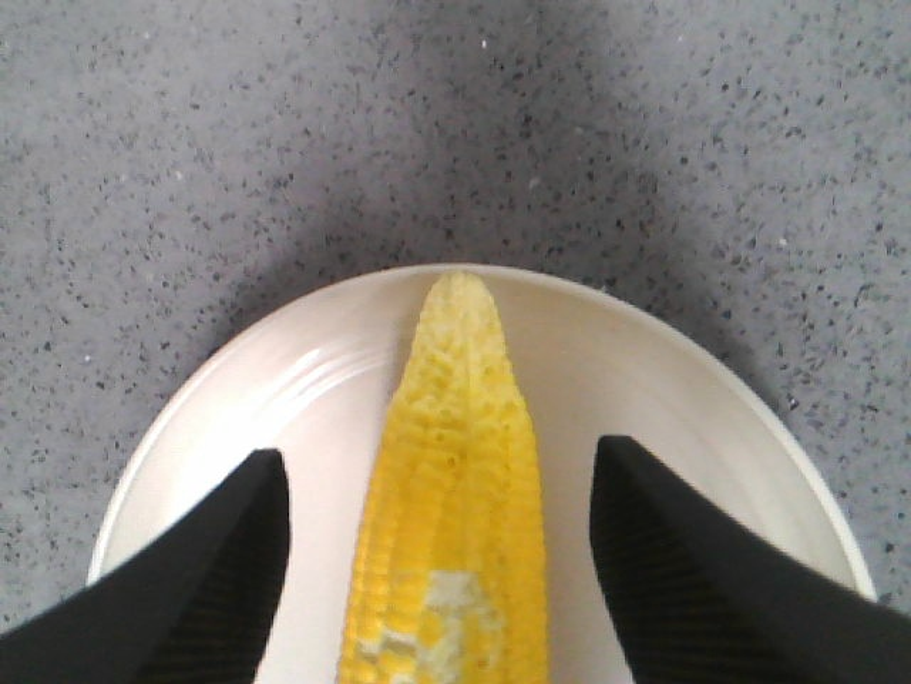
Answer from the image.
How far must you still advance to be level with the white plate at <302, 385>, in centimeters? 6.3 cm more.
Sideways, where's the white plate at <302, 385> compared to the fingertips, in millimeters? 35 mm to the left to line up with the white plate at <302, 385>.
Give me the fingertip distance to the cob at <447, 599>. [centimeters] Distance is 2.6 cm.
